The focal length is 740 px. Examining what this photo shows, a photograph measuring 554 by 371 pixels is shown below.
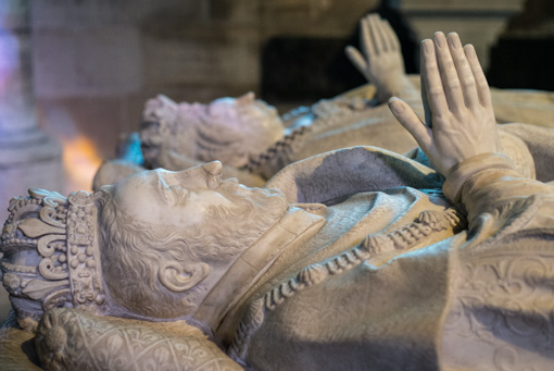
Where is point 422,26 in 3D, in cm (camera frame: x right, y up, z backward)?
(97, 106, -495)

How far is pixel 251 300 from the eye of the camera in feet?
5.71

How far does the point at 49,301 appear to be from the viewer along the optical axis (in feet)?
5.73

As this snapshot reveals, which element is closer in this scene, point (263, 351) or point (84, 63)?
point (263, 351)

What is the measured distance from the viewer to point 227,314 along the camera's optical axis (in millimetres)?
1820

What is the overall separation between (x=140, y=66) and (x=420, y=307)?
13.2 ft

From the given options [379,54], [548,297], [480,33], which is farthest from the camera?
[480,33]

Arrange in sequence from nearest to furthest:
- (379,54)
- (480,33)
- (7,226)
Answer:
1. (7,226)
2. (379,54)
3. (480,33)

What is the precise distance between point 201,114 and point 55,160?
1.56m

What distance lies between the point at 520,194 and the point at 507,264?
211mm

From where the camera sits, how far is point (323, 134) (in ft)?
10.0

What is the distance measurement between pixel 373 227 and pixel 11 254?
2.87 ft

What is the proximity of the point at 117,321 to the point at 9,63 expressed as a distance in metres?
2.90

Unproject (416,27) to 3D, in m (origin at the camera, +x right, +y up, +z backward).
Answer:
(0.94, 1.06, -4.96)

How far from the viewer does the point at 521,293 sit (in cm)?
151

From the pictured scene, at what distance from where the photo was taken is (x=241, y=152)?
125 inches

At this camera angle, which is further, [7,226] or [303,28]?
[303,28]

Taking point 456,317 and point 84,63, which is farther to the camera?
point 84,63

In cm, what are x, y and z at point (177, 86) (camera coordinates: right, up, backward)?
(-71, 70, -527)

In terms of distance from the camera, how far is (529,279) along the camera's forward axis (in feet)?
4.97

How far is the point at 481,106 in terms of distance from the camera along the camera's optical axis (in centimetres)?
189

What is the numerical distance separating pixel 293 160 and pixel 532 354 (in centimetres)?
160

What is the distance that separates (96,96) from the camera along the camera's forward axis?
16.9 ft
